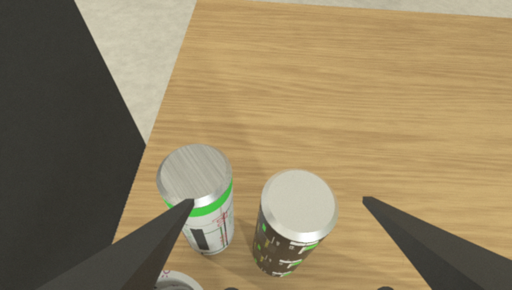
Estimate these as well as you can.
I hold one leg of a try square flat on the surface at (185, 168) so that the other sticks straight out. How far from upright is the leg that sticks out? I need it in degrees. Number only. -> 0
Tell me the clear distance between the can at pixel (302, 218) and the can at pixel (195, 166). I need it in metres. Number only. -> 0.02
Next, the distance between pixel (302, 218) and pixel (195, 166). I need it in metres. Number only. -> 0.08
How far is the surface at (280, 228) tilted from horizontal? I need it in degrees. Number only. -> 45
